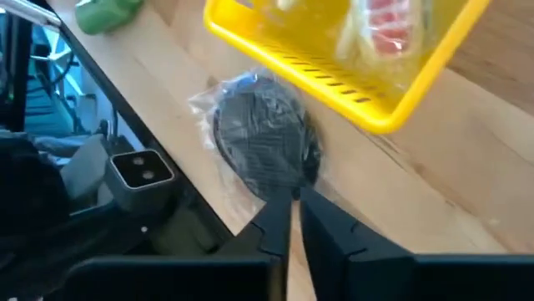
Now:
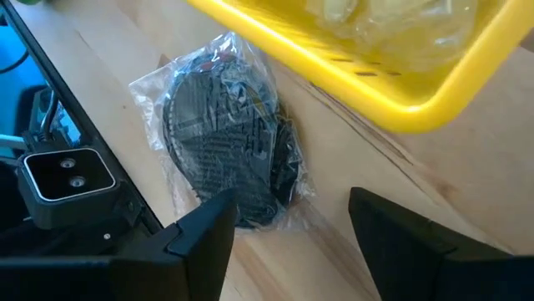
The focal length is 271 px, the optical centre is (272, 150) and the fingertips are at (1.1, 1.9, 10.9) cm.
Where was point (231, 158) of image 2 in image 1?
[271, 153]
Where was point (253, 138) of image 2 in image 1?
[287, 138]
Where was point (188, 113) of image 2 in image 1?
[236, 121]
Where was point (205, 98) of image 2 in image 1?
[249, 110]
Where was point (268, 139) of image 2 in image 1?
[299, 138]
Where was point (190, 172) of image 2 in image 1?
[237, 165]
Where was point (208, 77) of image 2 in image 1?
[251, 94]
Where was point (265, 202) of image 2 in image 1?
[298, 183]
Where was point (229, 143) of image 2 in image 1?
[268, 142]
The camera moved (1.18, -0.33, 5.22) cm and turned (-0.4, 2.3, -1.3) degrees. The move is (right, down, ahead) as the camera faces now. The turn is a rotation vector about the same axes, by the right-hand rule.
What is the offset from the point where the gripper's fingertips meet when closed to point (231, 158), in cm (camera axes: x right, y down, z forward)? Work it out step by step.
Same point in image 1: (271, 153)
Lens distortion: small
With the camera's turn undone = (271, 153) rotated by (0.4, -2.3, 1.3) degrees = (260, 151)
Shift in x = 260 - 231 = 29 px
Pixels from centre = 260 - 272 = -12 px
Depth = (focal length * move right - pixels from centre * move ahead) / shift = (271 * 1.18 - (-12) * 5.22) / 29 = (319.78 - (-62.64)) / 29 = 382.42 / 29 = 13.2 cm
Right of the camera = (x - centre x) * depth / focal length = (231 - 272) * 13.2 / 271 = -2.0 cm
Down from the camera = (y - centre y) * depth / focal length = (158 - 150) * 13.2 / 271 = 0.4 cm
From the fingertips = (right, down, depth) - fingertips = (-2.0, 0.4, 13.2) - (1.1, 1.9, 10.9) = (-3.1, -1.5, 2.3) cm
Is that point where the fingertips would close? no
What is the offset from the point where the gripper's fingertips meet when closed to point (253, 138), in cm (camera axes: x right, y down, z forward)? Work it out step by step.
Same point in image 1: (287, 138)
Lens distortion: small
With the camera's turn undone = (287, 138) rotated by (0.4, -2.3, 1.3) degrees = (276, 136)
Shift in x = 276 - 253 = 23 px
Pixels from centre = 276 - 272 = 4 px
Depth = (focal length * move right - pixels from centre * move ahead) / shift = (271 * 1.18 - 4 * 5.22) / 23 = (319.78 - 20.88) / 23 = 298.9 / 23 = 13.0 cm
Right of the camera = (x - centre x) * depth / focal length = (253 - 272) * 13.0 / 271 = -0.9 cm
Down from the camera = (y - centre y) * depth / focal length = (138 - 150) * 13.0 / 271 = -0.6 cm
From the fingertips = (right, down, depth) - fingertips = (-0.9, -0.6, 13.0) - (1.1, 1.9, 10.9) = (-2.0, -2.5, 2.1) cm
Is that point where the fingertips would close? no
